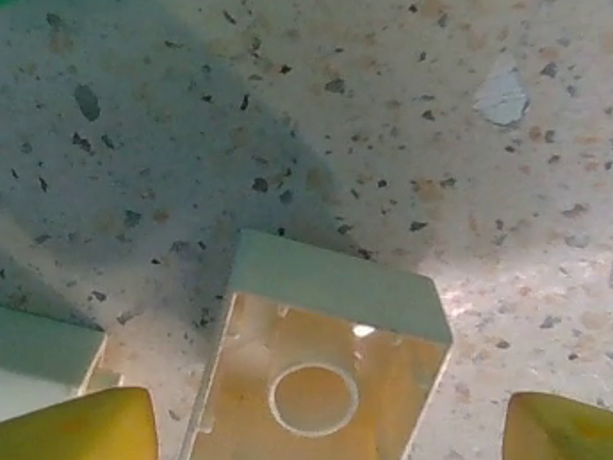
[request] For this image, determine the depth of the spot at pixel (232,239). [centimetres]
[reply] About 11.5 cm
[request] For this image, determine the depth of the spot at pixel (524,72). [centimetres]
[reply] About 10.3 cm
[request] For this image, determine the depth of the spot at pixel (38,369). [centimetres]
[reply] About 10.9 cm
